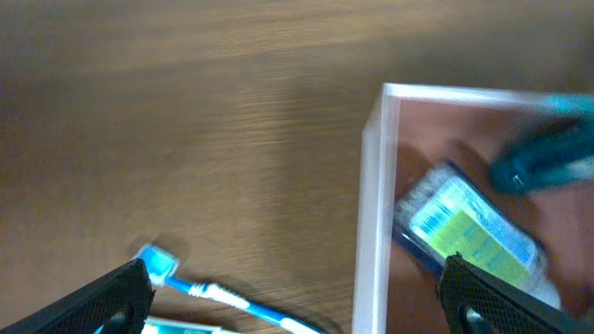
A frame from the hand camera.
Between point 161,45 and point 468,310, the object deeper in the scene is point 161,45.
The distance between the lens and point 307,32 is 328 mm.
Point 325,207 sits 278 mm from the camera.
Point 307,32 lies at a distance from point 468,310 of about 312 mm.
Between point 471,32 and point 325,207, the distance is 246 mm.
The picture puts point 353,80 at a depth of 311 mm.
